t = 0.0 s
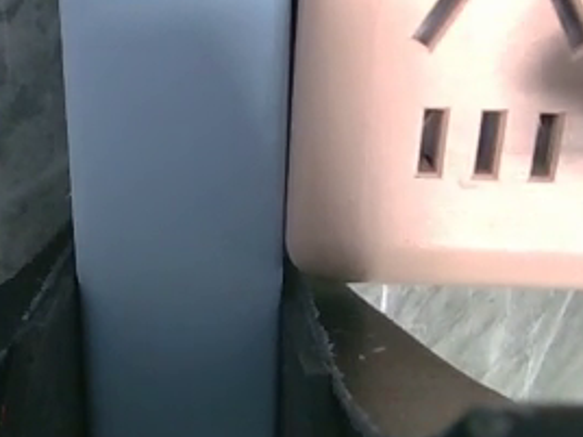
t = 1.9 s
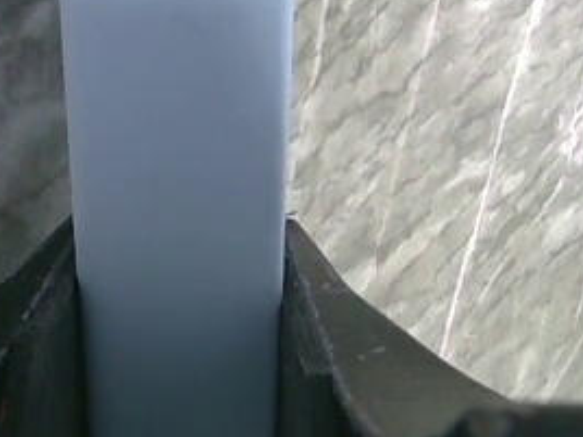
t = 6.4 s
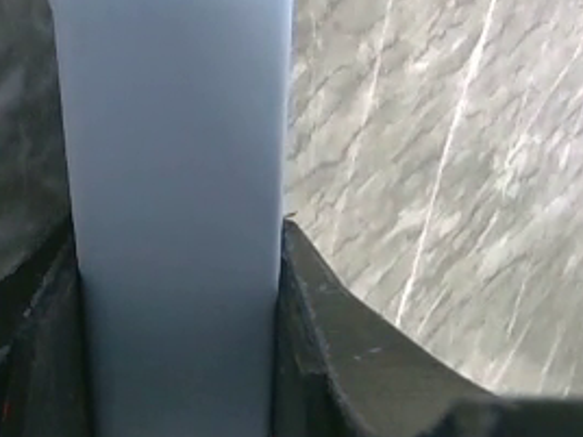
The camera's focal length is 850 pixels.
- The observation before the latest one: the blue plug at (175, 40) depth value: 9 cm
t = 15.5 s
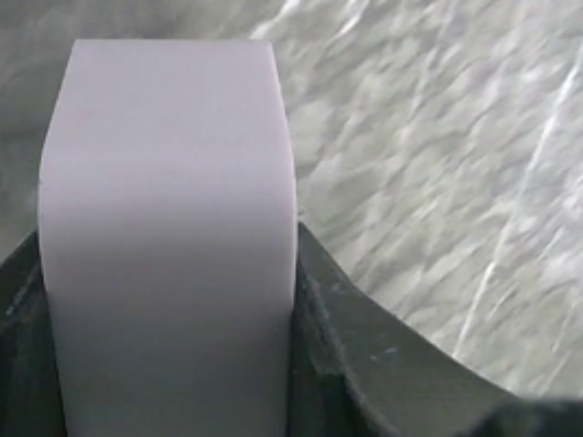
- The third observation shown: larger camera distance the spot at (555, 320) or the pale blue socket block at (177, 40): the spot at (555, 320)
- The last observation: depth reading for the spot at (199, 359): 11 cm
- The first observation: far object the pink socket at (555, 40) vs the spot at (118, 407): the pink socket at (555, 40)
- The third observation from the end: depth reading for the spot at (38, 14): 13 cm
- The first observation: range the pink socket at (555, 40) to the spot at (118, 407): 6 cm
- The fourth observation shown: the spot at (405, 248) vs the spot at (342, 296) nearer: the spot at (342, 296)
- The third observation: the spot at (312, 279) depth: 11 cm
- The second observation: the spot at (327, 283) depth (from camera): 11 cm
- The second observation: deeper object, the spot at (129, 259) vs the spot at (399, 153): the spot at (399, 153)
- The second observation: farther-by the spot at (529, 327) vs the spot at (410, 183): 8 cm
